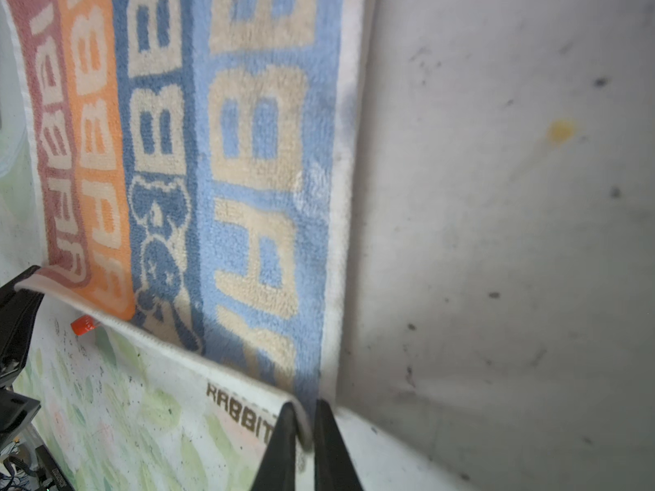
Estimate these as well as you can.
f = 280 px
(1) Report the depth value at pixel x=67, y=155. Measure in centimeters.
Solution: 16.5 cm.
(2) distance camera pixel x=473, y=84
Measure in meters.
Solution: 0.070 m.
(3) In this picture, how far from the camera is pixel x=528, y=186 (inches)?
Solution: 2.7 in.
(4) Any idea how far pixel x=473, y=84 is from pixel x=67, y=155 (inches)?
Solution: 8.8 in.
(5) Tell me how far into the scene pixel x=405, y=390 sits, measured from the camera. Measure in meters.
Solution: 0.087 m.
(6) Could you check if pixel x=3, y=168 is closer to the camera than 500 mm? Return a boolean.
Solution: True
